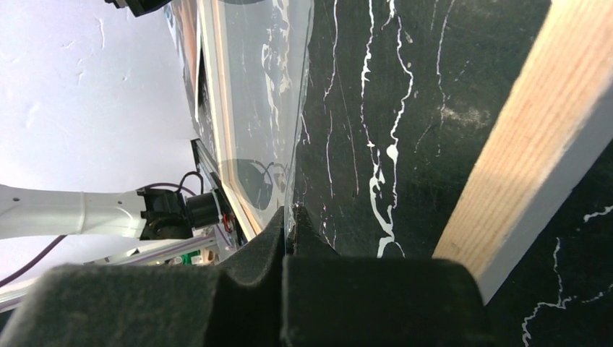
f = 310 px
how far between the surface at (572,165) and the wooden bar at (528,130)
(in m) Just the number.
0.013
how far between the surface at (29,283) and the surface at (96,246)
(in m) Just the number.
0.165
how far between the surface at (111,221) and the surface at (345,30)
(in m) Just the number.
0.485
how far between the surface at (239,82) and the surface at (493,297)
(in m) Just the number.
0.283
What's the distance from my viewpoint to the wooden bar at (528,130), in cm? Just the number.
6.6
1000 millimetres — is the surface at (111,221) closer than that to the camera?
yes
